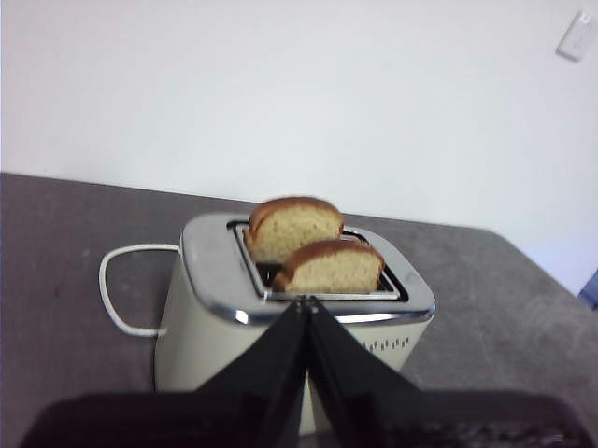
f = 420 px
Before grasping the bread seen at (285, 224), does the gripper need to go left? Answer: yep
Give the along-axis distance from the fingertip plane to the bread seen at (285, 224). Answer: 27.8 centimetres
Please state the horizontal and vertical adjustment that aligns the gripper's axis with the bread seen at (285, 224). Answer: left 2.0 centimetres, then down 7.5 centimetres
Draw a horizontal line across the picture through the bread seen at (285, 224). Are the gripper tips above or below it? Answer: below
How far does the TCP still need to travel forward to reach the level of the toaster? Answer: 17.2 centimetres
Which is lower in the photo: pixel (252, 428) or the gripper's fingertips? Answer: pixel (252, 428)
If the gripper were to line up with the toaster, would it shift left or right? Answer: left
